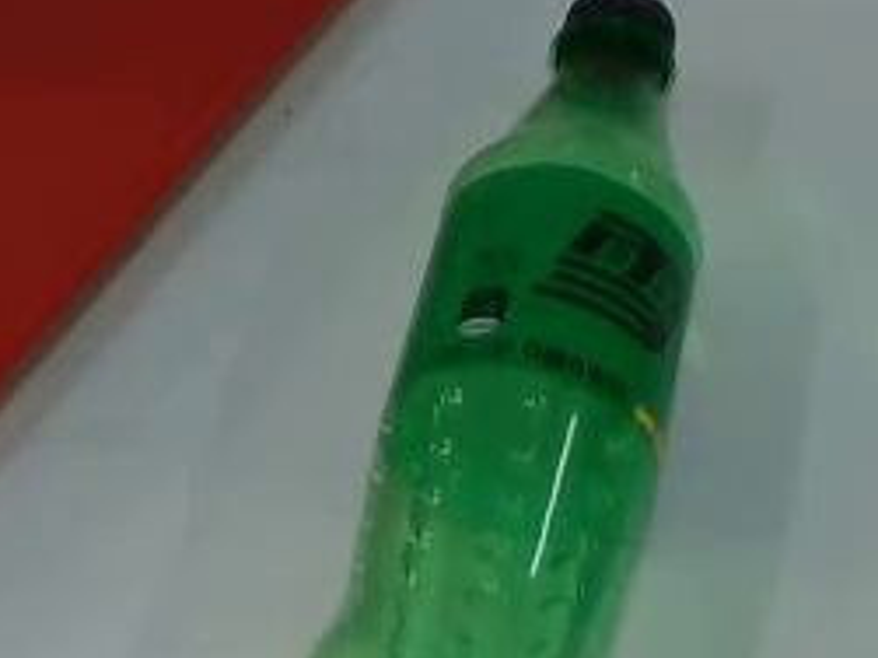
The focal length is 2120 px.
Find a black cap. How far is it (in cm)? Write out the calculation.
Location: (617, 26)
Edges: (567, 20), (672, 44)
Size in the image = sqrt((672 - 567)^2 + (44 - 20)^2) = 108 px
True size: about 2.7 cm
Distance = focal length * true size / size in the image = 2120 * 2.7 / 108 = 53.0 cm
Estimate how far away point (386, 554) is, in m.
0.430
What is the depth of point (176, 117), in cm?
57.1
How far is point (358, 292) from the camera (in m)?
0.533
